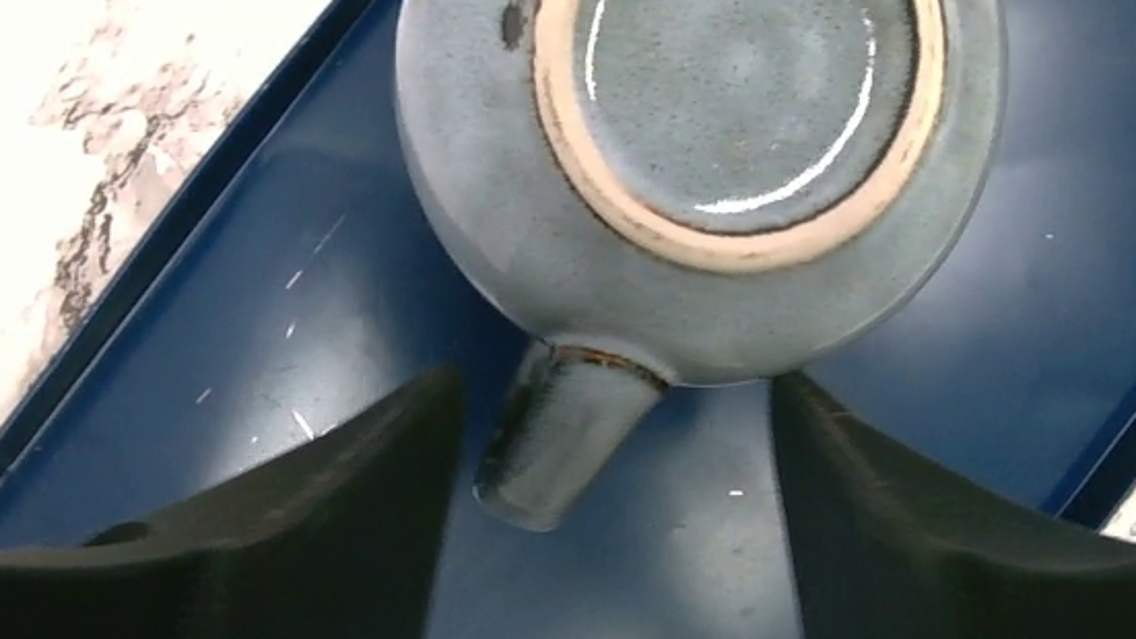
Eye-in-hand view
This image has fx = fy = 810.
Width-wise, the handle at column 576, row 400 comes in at 2 centimetres.
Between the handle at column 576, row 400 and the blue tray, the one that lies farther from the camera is the blue tray.
